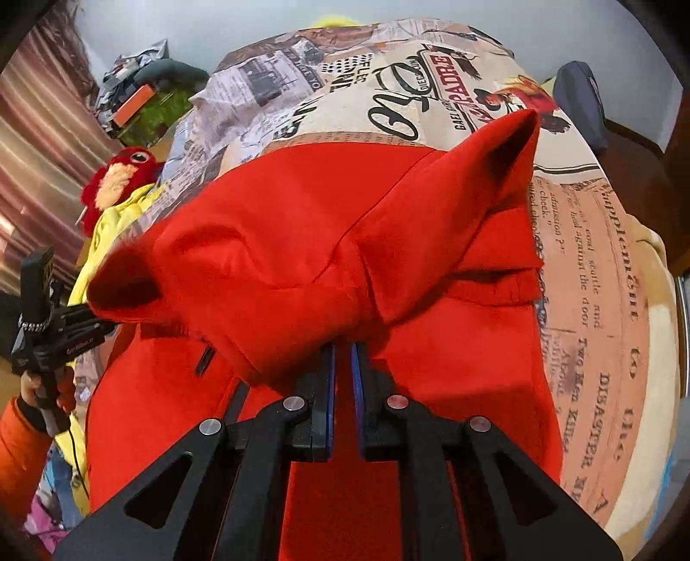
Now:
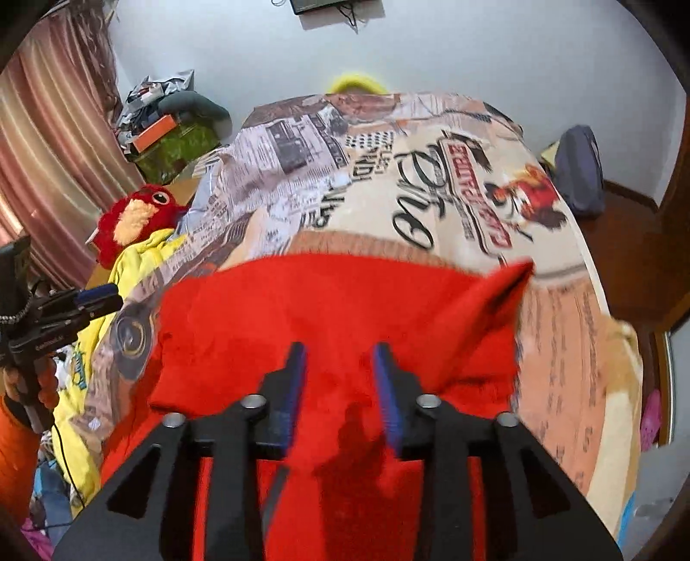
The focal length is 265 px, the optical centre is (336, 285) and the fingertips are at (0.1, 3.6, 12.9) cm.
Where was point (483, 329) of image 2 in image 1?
[487, 208]
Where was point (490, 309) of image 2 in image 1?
[490, 174]
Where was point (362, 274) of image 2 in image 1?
[329, 158]
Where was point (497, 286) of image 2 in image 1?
[492, 135]
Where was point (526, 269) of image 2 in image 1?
[531, 119]
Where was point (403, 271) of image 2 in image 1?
[380, 151]
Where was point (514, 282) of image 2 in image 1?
[516, 133]
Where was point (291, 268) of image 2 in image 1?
[254, 170]
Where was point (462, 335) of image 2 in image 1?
[454, 201]
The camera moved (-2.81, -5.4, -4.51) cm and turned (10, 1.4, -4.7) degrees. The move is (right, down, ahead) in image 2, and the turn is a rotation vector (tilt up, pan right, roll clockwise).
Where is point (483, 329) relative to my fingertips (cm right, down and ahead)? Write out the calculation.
In image 1: (487, 208)
Lens distortion: too large to triangulate
Estimated depth ≈ 19.6 cm
Right of the camera ≈ 12.3 cm
Down from the camera ≈ 3.7 cm
From the fingertips = (right, down, depth) - fingertips = (12.3, 3.7, 19.6) - (0.1, 3.6, 12.9) = (12.2, 0.1, 6.7) cm
Between the fingers? no
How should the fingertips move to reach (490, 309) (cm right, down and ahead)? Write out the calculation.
In image 1: (490, 174)
Lens distortion: too large to triangulate
Estimated depth ≈ 18.4 cm
Right of the camera ≈ 12.2 cm
Down from the camera ≈ 1.9 cm
From the fingertips = (right, down, depth) - fingertips = (12.2, 1.9, 18.4) - (0.1, 3.6, 12.9) = (12.1, -1.7, 5.5) cm
Between the fingers? no
